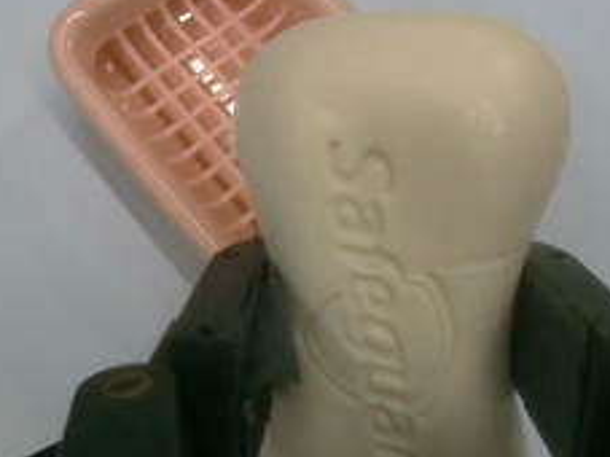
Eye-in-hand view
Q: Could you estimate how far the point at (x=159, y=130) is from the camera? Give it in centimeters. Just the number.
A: 19.7
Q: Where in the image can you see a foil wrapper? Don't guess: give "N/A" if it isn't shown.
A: N/A
